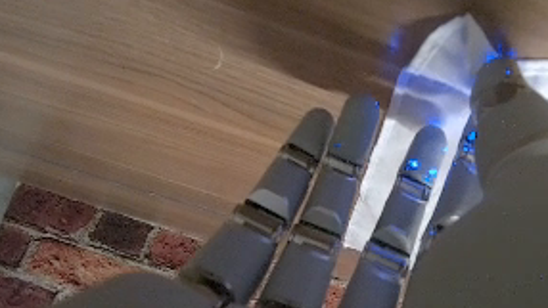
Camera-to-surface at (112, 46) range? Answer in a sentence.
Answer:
I'd say 23.3cm.
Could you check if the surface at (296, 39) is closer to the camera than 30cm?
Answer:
Yep.
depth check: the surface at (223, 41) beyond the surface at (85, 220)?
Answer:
Nope.
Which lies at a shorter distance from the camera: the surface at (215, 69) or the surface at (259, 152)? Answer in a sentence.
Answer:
The surface at (215, 69) is closest.
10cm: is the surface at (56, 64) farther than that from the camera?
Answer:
Yep.
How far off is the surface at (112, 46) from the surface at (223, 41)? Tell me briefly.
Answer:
Around 6.9cm, point to point.
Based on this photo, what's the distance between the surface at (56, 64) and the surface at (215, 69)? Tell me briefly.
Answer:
~11.1cm
